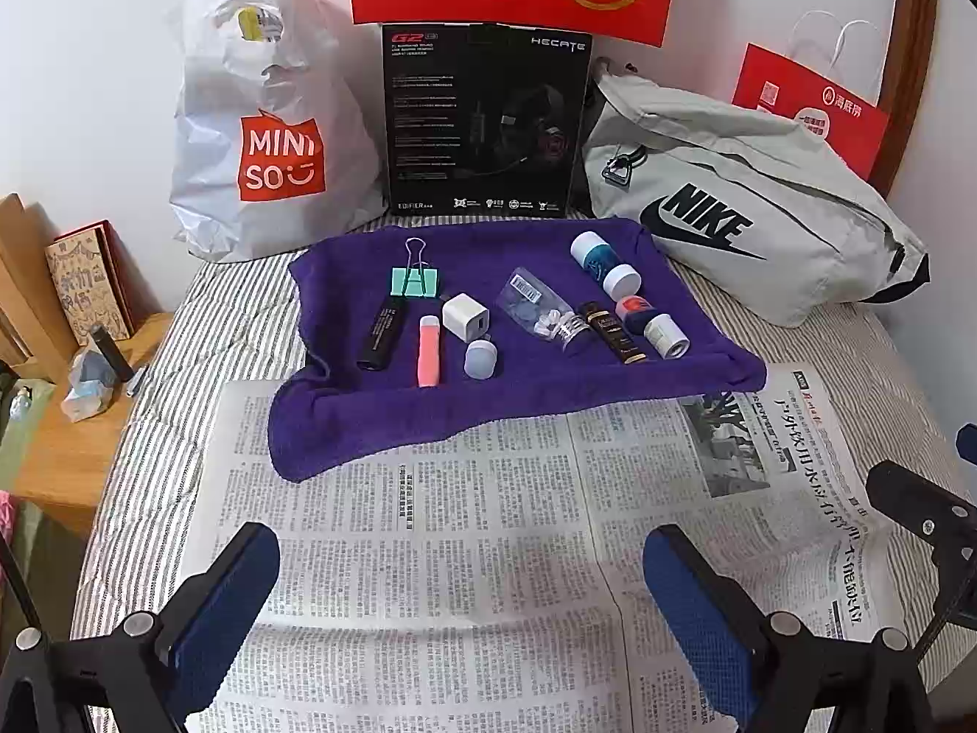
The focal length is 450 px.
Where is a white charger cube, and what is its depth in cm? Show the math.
Position in the image: (462, 316)
Opposite edges: (445, 303), (485, 332)
Size in the image = √((485 - 445)² + (332 - 303)²) = 49 px
Actual size ≈ 4.0 cm
Depth = focal length · actual size / size in the image = 450 · 4.0 / 49 = 36.7 cm
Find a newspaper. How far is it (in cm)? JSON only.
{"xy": [458, 661], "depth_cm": 21.5}
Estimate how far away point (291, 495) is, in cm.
28.5
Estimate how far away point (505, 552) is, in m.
0.265
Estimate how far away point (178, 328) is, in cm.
39.0
